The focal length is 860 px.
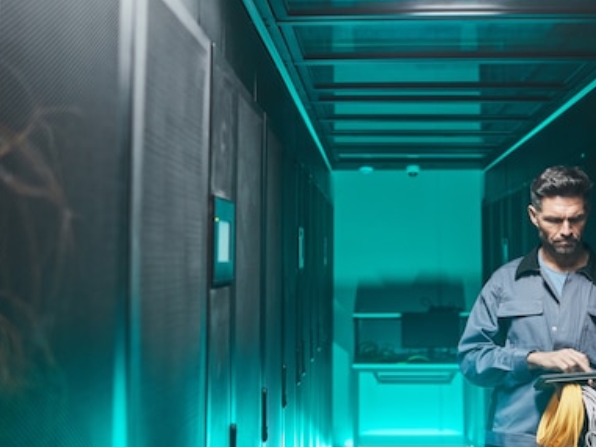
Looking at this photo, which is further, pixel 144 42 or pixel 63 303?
pixel 144 42

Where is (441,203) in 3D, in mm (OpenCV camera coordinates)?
(1470, -199, 8696)

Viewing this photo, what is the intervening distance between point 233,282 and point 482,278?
630cm

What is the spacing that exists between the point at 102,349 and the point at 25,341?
353mm

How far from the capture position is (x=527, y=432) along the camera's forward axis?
3252 mm

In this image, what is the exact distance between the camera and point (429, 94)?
4974 millimetres

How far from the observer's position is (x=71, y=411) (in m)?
1.35

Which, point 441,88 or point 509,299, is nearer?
point 509,299

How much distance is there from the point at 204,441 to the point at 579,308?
1635 millimetres

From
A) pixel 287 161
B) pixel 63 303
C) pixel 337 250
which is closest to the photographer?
pixel 63 303

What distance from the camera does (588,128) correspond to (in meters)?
4.41

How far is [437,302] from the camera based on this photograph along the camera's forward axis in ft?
28.6

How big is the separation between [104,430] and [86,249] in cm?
33

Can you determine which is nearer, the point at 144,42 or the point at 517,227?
the point at 144,42

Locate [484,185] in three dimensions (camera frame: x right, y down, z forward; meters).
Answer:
(1.87, -0.39, 8.55)

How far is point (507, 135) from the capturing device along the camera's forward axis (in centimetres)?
648

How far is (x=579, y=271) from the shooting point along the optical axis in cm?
333

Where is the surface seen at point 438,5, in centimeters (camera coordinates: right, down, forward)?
(55, -86, 331)

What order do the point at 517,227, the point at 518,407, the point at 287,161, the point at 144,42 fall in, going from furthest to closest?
the point at 517,227 > the point at 287,161 > the point at 518,407 > the point at 144,42

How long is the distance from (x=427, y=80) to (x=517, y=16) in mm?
1383

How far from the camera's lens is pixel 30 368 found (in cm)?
118

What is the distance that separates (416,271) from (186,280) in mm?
6773

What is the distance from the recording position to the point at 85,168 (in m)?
1.39
